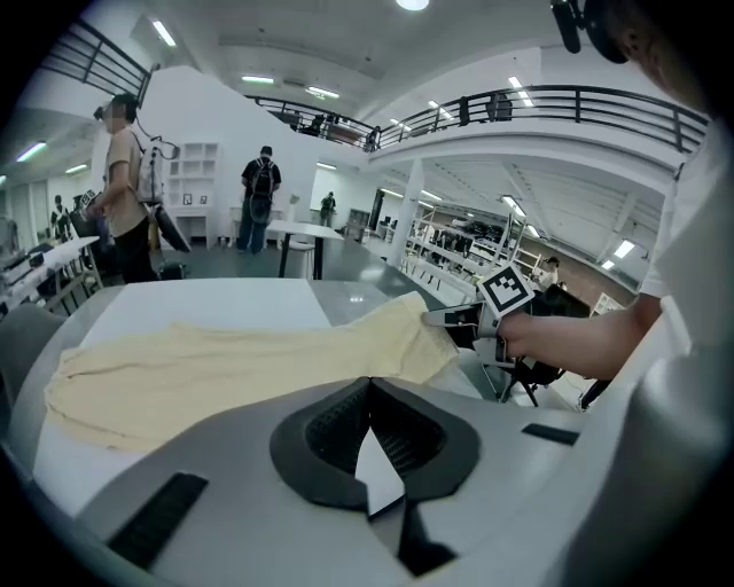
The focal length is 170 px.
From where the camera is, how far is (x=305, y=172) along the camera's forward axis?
3051 mm

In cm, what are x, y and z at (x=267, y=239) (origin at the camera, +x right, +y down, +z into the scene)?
(-214.7, -111.8, 328.2)

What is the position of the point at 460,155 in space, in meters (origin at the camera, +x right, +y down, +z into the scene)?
(1.461, -2.195, 2.166)

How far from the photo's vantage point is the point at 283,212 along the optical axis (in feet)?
10.449

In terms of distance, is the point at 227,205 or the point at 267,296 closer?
the point at 267,296

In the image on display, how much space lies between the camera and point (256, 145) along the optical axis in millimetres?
2313

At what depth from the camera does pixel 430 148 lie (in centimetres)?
263.0

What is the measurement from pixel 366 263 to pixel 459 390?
363.2 cm

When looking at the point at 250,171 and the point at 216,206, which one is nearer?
the point at 250,171

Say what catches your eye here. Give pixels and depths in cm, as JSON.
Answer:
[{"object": "pants", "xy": [231, 368], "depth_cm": 26.2}]

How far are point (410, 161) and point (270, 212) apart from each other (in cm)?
311.4

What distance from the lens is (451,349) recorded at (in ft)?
1.067

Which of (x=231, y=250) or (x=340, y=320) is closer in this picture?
(x=340, y=320)

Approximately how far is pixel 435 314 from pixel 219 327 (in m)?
0.486

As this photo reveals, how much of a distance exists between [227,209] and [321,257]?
107.01 inches

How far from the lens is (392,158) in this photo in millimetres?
3671

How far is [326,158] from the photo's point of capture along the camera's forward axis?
4499 mm

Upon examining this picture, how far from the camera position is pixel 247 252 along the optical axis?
2.678 meters
